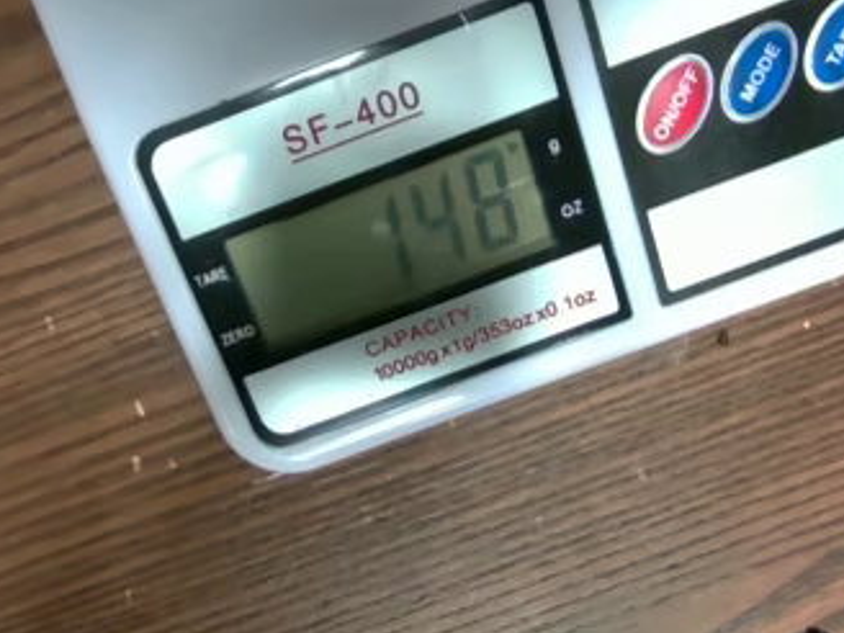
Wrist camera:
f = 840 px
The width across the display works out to 2 centimetres.
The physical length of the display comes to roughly 5 centimetres.
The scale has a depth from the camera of 14 centimetres.
